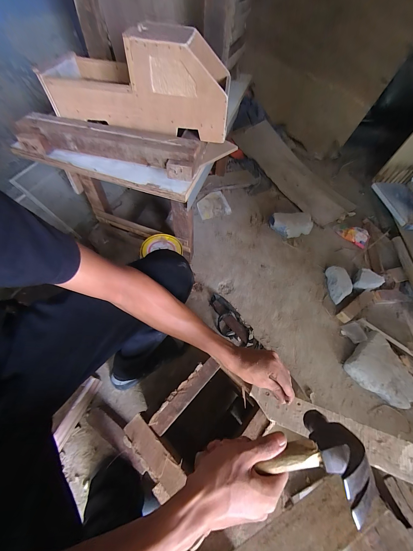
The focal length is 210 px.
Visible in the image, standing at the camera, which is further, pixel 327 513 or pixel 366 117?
pixel 366 117

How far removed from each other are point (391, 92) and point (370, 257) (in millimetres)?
966

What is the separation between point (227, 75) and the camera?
1.628 feet

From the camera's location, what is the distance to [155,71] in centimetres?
41.6

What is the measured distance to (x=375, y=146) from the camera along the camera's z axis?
4.423 feet

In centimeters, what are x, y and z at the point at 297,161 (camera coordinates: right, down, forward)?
(52.7, -65.6, 122.7)

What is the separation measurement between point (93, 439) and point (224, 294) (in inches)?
24.30

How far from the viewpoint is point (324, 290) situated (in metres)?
0.931

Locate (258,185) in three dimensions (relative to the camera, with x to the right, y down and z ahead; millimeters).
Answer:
(303, -520, 1228)

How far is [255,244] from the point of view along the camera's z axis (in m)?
1.022

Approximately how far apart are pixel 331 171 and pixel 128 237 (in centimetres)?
145.6

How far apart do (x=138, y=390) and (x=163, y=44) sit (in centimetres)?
82.9

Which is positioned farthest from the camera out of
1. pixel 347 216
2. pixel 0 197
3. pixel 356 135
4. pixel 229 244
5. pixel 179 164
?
pixel 356 135

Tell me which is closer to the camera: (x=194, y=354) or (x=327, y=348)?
(x=194, y=354)

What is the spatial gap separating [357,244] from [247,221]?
553 millimetres

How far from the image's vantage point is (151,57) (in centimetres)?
38.9

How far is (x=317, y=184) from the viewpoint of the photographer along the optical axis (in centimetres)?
123.1

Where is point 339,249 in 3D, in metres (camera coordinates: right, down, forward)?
(0.662, -0.131, 1.056)

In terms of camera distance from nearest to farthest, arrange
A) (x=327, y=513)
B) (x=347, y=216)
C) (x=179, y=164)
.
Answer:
(x=179, y=164) → (x=327, y=513) → (x=347, y=216)

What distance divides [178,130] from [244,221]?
0.626 metres

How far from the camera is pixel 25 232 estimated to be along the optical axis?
0.694 feet

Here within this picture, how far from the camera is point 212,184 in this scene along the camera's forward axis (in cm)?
119.1

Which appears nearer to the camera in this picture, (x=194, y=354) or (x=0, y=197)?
(x=0, y=197)
